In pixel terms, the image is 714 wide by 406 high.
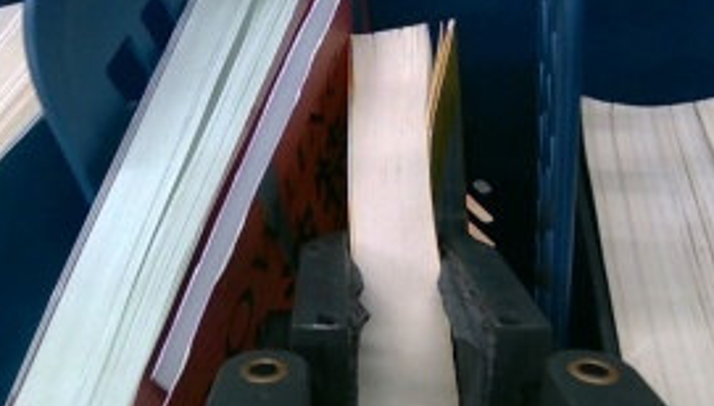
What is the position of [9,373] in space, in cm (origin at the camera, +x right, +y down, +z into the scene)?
(-8.0, 3.9, 12.7)

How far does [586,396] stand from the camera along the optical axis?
61mm

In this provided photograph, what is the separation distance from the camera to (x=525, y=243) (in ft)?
0.79

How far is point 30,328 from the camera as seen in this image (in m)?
0.13

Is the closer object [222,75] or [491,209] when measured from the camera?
[222,75]

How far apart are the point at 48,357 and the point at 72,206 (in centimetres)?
6.8

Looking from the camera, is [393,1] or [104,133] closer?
[104,133]

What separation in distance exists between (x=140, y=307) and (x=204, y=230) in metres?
0.01

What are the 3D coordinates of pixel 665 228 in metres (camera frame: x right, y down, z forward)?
(0.059, 0.005, 0.110)

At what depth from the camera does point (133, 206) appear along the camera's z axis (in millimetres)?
94

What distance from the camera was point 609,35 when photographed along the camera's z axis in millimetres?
165

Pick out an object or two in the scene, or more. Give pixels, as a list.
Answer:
- yellow-covered book (393, 191)

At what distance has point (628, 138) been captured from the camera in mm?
127

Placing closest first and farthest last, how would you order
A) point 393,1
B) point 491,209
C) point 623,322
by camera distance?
point 623,322, point 393,1, point 491,209

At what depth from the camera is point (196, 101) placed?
110 mm

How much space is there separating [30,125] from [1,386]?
5.9 centimetres

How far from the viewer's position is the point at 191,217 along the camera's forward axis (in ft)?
0.30

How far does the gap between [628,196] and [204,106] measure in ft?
0.28
